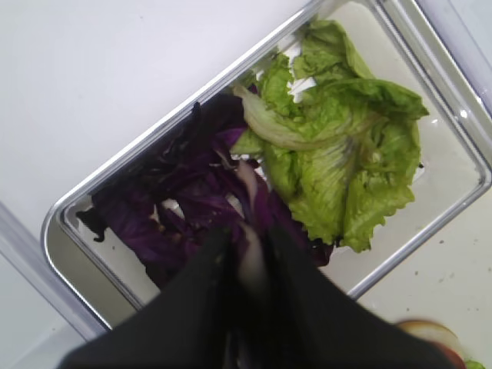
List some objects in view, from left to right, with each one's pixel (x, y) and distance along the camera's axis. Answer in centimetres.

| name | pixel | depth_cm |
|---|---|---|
| purple cabbage | [163, 210] | 21.9 |
| green lettuce leaf | [248, 143] | 21.8 |
| green lettuce leaf | [249, 78] | 21.7 |
| green lettuce leaf | [271, 127] | 21.0 |
| green lettuce leaf | [273, 86] | 21.7 |
| green lettuce leaf | [281, 165] | 21.4 |
| green lettuce leaf | [324, 174] | 23.0 |
| green lettuce leaf | [328, 54] | 22.3 |
| green lettuce leaf | [352, 107] | 22.5 |
| green lettuce leaf | [372, 197] | 22.0 |
| clear plastic container | [396, 40] | 23.6 |

